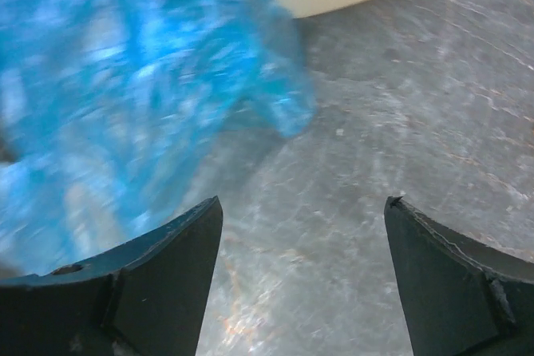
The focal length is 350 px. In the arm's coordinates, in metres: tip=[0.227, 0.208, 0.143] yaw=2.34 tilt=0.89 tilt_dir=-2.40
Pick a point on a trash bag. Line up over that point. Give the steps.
Trash bag: at (120, 59)
Spot straight below the gripper: (298, 188)
Error right in the picture ~ -0.091 m
Error up in the picture ~ 0.071 m
Picture right, in the arm's axes = (cos(yaw), sin(yaw)) = (cos(2.34), sin(2.34)) = (-0.696, 0.718)
Picture up, in the arm's axes = (-sin(yaw), cos(yaw)) = (-0.718, -0.696)
Move = error right * picture right + error up * picture up = -0.091 * (-0.696, 0.718) + 0.071 * (-0.718, -0.696) = (0.012, -0.115) m
New position = tip + move = (0.227, 0.208) + (0.012, -0.115) = (0.239, 0.093) m
Length of the move = sqrt(0.012**2 + (-0.115)**2) = 0.116 m
Lined up before the move (within 0.02 m)? 0.116 >= 0.02, so no
